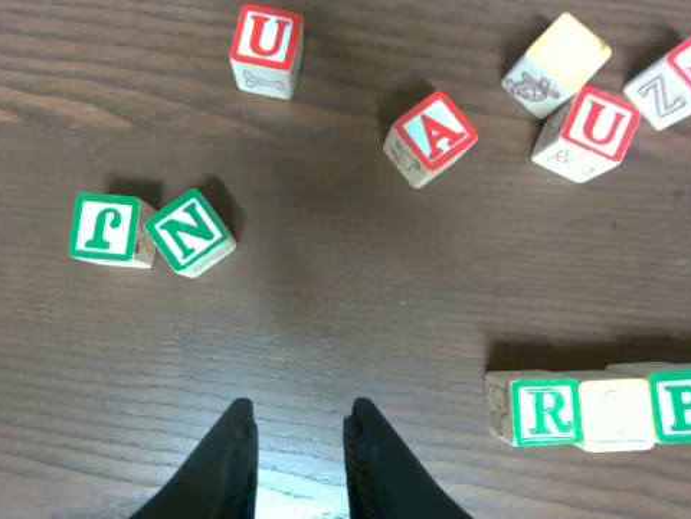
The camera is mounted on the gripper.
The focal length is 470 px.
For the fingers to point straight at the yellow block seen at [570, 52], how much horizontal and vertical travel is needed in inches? right: 5.1 inches; up: 2.5 inches
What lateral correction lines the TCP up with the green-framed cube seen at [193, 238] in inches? left: 1.8 inches
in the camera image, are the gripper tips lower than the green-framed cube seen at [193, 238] yes
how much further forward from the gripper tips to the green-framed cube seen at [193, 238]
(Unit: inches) roughly 4.9 inches
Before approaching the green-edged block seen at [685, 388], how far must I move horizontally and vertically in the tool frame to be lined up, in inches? right: 6.7 inches; down: 2.6 inches
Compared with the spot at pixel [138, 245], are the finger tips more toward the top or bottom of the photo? bottom
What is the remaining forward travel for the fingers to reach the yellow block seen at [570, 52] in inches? roughly 6.6 inches
